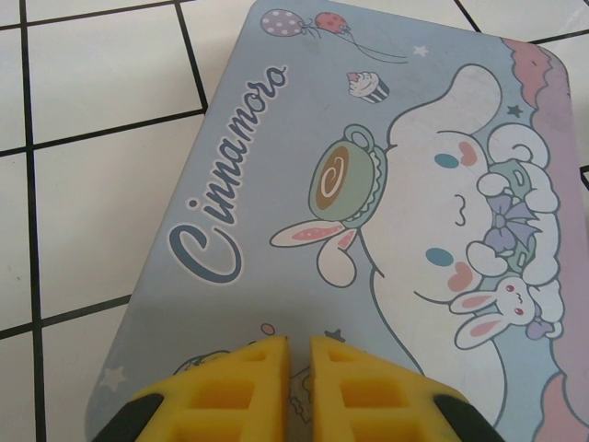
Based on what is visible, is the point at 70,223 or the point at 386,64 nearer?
the point at 386,64

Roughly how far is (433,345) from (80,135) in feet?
0.660

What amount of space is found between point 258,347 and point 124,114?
0.173m

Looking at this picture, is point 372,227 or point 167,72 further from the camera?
point 167,72

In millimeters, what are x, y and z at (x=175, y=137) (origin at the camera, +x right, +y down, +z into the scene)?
(-64, -47, 199)

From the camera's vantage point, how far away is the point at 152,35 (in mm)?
227

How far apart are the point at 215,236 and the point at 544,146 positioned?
0.367 ft

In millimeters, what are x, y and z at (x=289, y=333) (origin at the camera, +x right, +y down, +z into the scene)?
(-1, 28, 92)

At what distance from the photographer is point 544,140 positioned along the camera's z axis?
0.402 ft

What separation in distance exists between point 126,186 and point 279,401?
154mm

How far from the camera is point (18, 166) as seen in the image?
0.189 meters

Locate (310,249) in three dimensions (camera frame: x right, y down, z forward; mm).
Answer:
(5, 7, 101)

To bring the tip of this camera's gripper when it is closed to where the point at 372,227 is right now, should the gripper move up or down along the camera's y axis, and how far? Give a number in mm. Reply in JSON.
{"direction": "up", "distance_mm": 33}

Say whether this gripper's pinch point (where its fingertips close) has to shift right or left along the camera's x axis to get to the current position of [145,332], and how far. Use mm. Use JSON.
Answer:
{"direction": "left", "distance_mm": 38}

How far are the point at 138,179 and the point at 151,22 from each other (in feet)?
0.376

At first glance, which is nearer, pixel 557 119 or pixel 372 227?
pixel 372 227

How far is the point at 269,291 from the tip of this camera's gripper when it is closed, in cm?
1.8

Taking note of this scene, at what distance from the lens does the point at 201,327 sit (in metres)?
0.092

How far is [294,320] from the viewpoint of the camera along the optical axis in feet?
0.305

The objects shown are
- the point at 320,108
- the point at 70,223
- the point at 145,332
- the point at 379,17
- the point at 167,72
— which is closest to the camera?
the point at 145,332

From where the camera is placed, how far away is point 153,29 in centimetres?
23.0

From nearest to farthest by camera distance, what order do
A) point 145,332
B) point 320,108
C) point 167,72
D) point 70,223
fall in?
point 145,332, point 320,108, point 70,223, point 167,72

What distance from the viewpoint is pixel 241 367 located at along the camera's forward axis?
0.075 meters

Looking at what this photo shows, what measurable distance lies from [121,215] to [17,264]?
5.1 cm

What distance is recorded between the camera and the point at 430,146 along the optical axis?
11.8 centimetres

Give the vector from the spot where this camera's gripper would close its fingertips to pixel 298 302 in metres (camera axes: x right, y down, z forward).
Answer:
(0.000, -0.014, 0.001)

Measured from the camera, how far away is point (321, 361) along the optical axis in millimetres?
77
